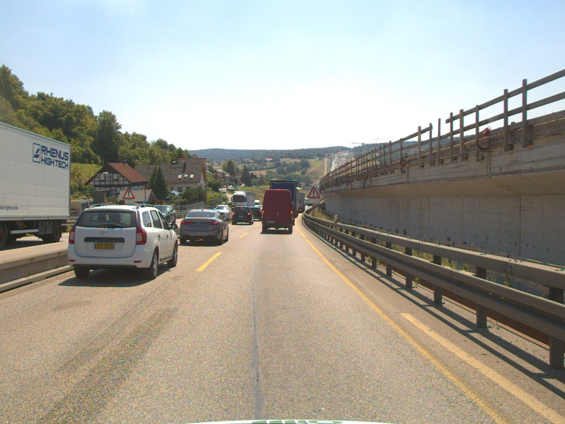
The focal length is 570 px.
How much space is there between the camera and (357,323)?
25.7 ft

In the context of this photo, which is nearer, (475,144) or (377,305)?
(377,305)

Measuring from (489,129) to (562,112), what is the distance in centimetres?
408

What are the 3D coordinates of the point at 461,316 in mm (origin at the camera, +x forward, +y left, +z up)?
(8485, -2640, -1461)

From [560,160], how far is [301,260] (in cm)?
740

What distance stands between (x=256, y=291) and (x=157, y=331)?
3828 millimetres

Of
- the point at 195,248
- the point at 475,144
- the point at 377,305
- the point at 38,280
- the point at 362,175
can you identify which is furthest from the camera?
the point at 362,175

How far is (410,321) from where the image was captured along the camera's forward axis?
799cm

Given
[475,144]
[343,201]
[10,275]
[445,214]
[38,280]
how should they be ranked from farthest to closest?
1. [343,201]
2. [445,214]
3. [475,144]
4. [38,280]
5. [10,275]

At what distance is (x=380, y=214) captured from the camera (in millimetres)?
40383

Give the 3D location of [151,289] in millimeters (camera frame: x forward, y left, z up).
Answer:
(10677, 2463, -1384)

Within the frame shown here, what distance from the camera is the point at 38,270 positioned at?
1157 centimetres

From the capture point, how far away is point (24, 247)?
68.5ft

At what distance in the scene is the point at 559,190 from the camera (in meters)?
15.6

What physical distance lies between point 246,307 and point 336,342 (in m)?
2.53

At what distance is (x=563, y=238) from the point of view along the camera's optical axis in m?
15.7

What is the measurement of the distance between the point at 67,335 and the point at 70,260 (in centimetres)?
439

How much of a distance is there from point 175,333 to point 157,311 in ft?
5.02

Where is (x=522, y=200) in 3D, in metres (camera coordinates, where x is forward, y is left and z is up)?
(18.01, -7.49, 0.34)

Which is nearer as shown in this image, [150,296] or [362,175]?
[150,296]

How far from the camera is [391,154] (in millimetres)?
30948

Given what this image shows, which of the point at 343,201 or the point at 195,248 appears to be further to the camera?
the point at 343,201

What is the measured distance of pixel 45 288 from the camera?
1053 centimetres
